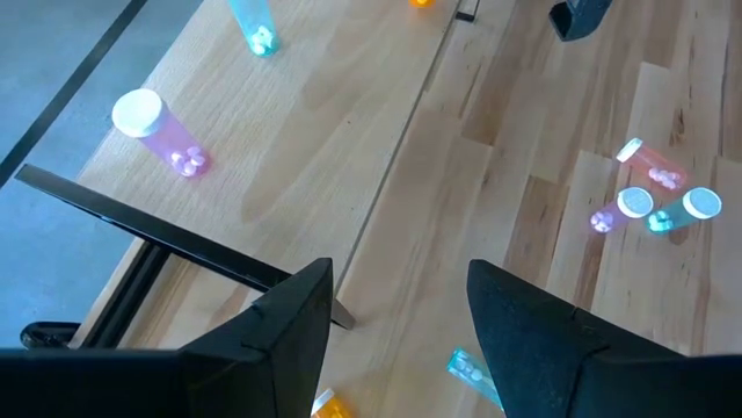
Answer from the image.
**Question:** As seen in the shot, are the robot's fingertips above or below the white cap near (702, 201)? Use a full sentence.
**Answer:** In the shot, the robot's fingertips are below the white cap near (702, 201).

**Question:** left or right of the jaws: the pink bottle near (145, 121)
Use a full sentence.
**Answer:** The lateral correction needed for the pink bottle near (145, 121) is to the left.

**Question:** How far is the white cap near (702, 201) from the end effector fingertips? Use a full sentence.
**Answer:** Right now, the white cap near (702, 201) is 13 inches from the gripper tips.

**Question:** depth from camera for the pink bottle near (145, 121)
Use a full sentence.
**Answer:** By my estimate, the pink bottle near (145, 121) is 8 inches from the camera.

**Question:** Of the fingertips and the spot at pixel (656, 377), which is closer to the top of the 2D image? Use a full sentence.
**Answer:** The fingertips are nearer the top of the 2D image than the spot at pixel (656, 377).

